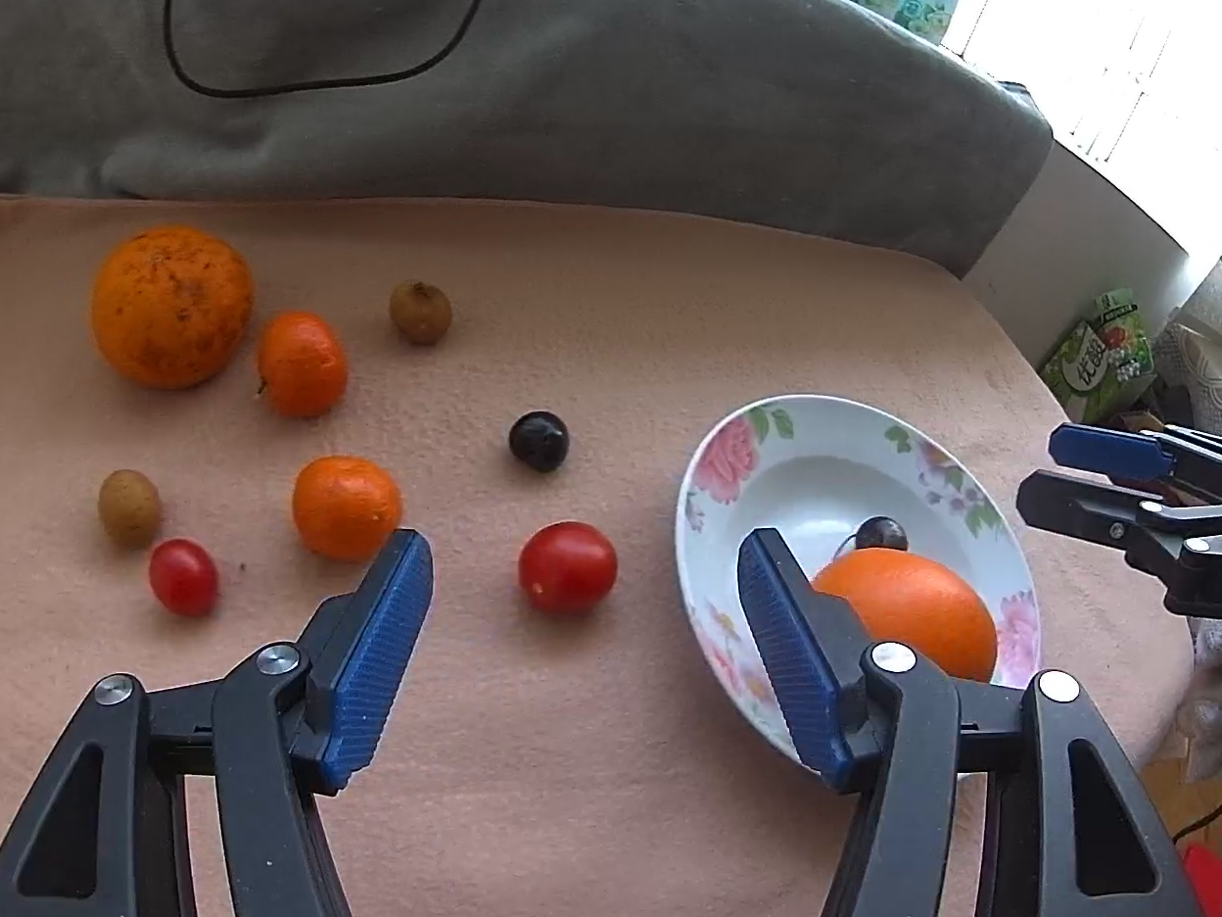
Checking: how far is the pink cloth seen at <567, 813> from the red tomato seen at <567, 570>?
A. 16.2 centimeters
B. 23.3 centimeters
C. 11.3 centimeters
D. 7.9 centimeters
Answer: D
What gripper opening do I need for the red tomato seen at <567, 570>?
A. 7.8 centimeters
B. 5.0 centimeters
C. 3.2 centimeters
Answer: C
Which has the larger depth value, the red tomato seen at <567, 570> or the grey blanket seen at <633, 62>?
A. the grey blanket
B. the red tomato
Answer: A
How far into the scene is the pink cloth seen at <567, 813>, counting from the camera?
A. 7.6 centimeters
B. 14.5 centimeters
C. 3.9 centimeters
Answer: B
